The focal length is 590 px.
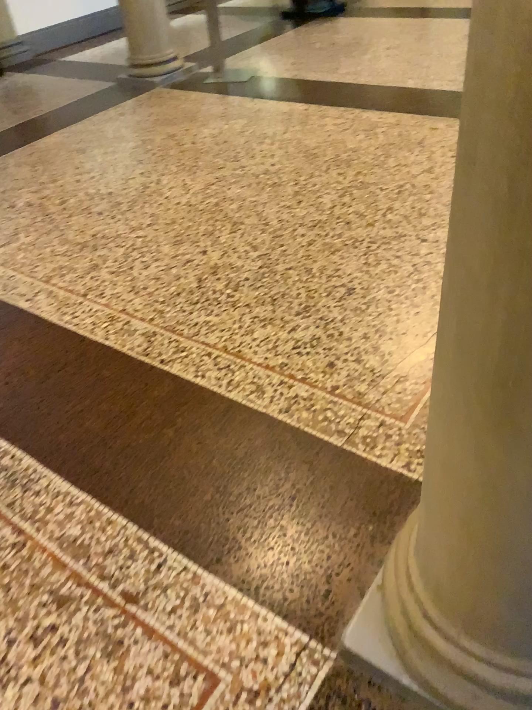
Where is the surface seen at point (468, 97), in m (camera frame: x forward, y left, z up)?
(0.63, -0.22, 0.27)

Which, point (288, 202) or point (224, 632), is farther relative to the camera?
point (288, 202)

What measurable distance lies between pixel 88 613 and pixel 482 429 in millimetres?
1128

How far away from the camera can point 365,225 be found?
2.84m

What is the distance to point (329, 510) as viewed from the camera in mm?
1600

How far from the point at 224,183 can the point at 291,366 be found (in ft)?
5.57

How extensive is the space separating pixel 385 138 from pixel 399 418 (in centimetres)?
244

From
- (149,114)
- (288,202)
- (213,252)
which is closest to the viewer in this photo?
(213,252)

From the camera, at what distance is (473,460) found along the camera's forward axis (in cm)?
82

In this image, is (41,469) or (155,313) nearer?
(41,469)

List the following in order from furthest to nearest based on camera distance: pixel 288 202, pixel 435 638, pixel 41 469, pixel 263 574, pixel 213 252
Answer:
pixel 288 202
pixel 213 252
pixel 41 469
pixel 263 574
pixel 435 638

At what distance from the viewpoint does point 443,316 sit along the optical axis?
781mm

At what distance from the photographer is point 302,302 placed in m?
2.39

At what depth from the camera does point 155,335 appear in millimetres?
2324

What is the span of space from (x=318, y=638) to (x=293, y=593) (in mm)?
122

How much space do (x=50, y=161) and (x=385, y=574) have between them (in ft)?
12.3

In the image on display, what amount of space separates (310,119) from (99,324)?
252 centimetres

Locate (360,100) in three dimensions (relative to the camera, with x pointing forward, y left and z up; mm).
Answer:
(4445, -723, 1873)

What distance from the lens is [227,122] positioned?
433cm

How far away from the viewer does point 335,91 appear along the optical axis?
468 cm

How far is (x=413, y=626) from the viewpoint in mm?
1198

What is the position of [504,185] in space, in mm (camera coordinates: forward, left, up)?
(583, -238, 160)

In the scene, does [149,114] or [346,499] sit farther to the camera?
[149,114]
